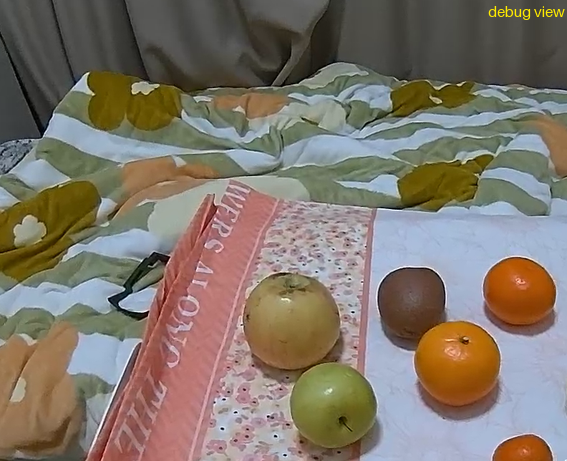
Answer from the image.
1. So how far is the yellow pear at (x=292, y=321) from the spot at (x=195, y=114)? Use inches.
Straight line: 36.1 inches.
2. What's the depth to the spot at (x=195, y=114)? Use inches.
47.1 inches or so.
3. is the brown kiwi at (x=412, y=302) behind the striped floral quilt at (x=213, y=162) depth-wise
Nope.
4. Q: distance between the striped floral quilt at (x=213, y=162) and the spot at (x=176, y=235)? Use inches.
Around 9.5 inches.
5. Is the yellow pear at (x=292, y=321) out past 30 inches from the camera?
Nope.
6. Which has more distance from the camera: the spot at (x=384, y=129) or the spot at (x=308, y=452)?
Looks like the spot at (x=384, y=129).
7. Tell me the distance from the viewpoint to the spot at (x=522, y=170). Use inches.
It's about 35.5 inches away.
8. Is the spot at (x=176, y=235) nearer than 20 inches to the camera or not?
Nope.
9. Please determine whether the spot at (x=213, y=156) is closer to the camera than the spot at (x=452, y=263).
Nope.
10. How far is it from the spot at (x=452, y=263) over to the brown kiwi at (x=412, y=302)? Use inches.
Close to 4.2 inches.
